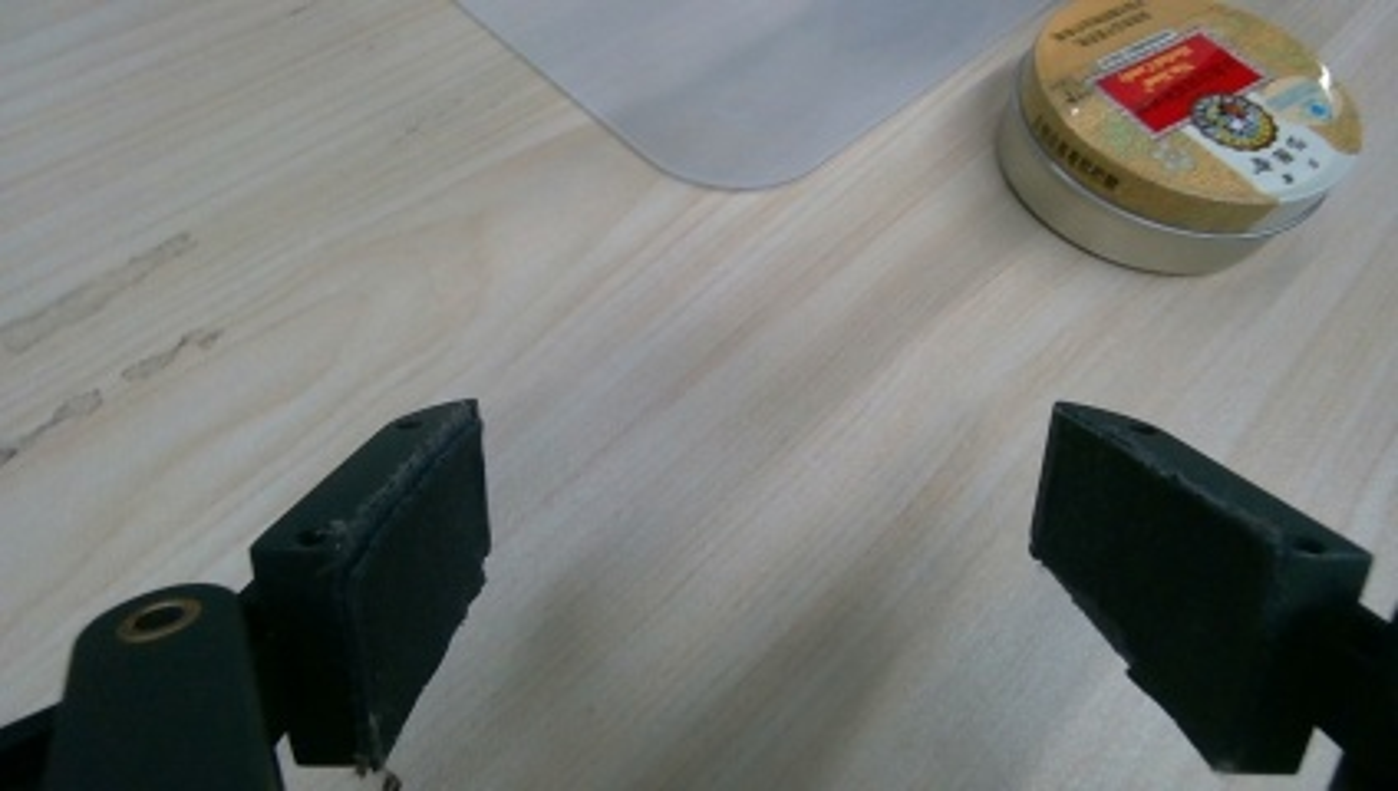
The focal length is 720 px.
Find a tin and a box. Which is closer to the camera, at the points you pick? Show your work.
Tin: at (1182, 130), depth ~ 15.0 cm
Box: at (743, 77), depth ~ 18.6 cm
Compare the depths: 15.0 < 18.6
Answer: tin
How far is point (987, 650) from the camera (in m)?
0.12
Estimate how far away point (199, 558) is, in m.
0.12
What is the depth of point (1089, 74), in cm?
15.8
